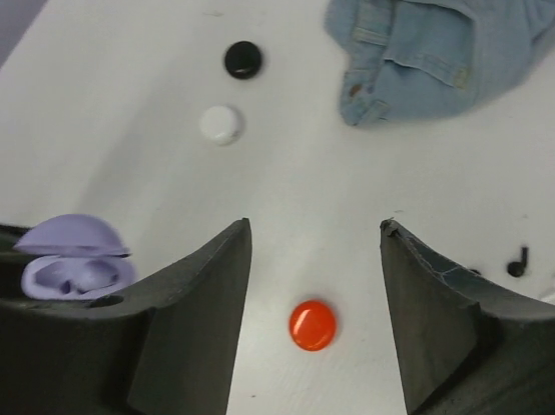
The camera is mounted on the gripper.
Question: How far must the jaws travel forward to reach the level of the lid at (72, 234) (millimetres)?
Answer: 14

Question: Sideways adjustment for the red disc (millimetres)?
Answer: left 5

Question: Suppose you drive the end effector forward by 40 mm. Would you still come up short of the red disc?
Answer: yes

